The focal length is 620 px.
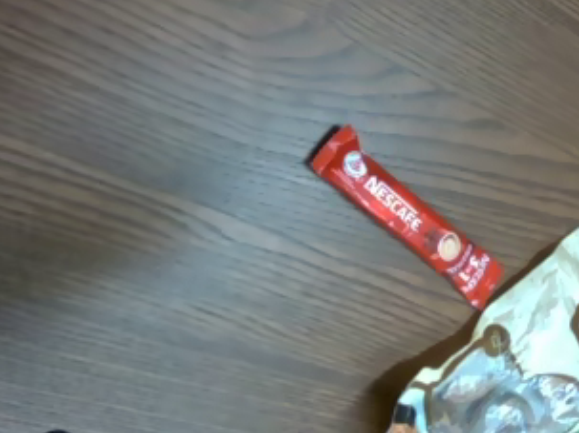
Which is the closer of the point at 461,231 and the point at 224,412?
the point at 224,412

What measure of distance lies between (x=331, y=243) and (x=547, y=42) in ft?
0.680

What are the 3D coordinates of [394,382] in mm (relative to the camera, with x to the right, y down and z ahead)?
(69, 110, 402)

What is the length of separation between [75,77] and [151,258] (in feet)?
0.328

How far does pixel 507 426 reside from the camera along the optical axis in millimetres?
402

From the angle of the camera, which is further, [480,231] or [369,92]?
[480,231]

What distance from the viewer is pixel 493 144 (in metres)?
0.408

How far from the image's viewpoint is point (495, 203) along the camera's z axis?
41.1 centimetres

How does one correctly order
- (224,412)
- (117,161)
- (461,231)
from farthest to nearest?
(461,231) → (224,412) → (117,161)

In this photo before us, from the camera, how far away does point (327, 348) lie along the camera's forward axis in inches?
15.28

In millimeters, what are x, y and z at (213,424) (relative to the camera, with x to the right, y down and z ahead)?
(-44, 123, 374)

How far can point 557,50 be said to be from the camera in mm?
414

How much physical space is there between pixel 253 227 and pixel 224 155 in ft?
0.145

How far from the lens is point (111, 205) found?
350 millimetres

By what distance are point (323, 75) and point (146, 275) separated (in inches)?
6.00

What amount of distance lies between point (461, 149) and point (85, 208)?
0.227 m

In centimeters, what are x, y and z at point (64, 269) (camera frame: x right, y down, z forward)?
(-11.4, 2.8, 34.7)

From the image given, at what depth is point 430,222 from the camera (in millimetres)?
386

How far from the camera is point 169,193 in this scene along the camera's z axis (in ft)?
1.172

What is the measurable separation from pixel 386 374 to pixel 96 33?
0.260m

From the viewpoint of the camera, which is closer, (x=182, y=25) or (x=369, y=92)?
(x=182, y=25)

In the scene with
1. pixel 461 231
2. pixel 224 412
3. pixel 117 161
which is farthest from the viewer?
pixel 461 231

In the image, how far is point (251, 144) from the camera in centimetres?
36.6
